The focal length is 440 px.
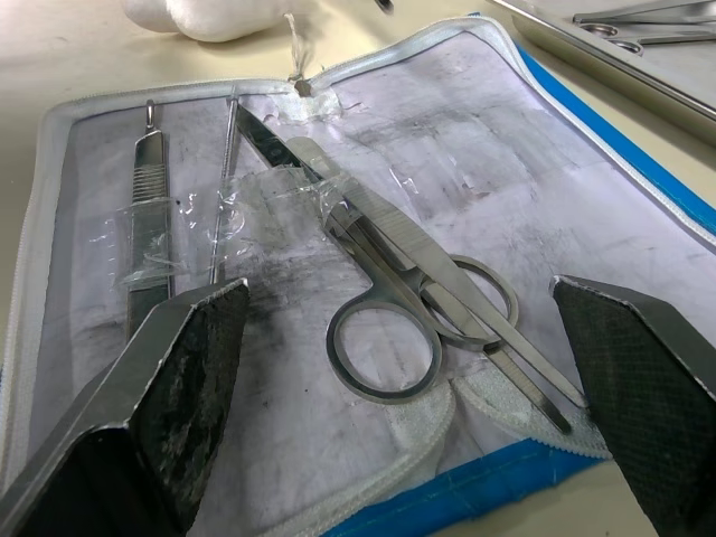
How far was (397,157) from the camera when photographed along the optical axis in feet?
0.451

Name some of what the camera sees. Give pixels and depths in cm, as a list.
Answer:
- slim handle [149,213]: 11.9 cm

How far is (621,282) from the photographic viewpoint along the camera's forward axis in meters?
0.106

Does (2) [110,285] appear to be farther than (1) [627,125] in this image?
No

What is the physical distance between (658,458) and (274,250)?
0.089 metres

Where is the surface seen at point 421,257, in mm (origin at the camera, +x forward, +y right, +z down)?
(111, 16, -2)

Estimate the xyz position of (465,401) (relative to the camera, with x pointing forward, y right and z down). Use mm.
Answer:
(89, 22, 28)

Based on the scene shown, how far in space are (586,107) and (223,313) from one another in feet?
0.467

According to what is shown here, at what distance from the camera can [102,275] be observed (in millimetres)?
107

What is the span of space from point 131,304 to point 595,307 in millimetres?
98

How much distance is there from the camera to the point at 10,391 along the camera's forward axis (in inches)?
3.22

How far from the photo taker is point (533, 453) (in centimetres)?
8.3

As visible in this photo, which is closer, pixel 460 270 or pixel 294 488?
pixel 294 488

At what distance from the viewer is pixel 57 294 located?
0.336 feet

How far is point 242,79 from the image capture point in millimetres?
164

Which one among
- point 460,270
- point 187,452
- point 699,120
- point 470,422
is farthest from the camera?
point 699,120

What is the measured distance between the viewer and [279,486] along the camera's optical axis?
79 millimetres
